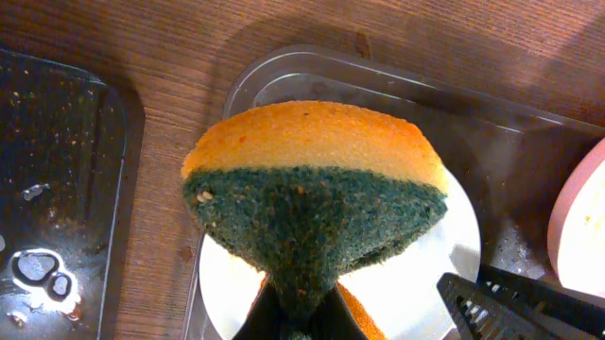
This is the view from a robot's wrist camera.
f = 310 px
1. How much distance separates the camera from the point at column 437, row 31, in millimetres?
194 mm.
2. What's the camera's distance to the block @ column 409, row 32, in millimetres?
I can't spot any block.
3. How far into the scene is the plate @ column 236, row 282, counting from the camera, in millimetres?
221 mm.
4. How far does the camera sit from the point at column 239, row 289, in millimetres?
222 mm.
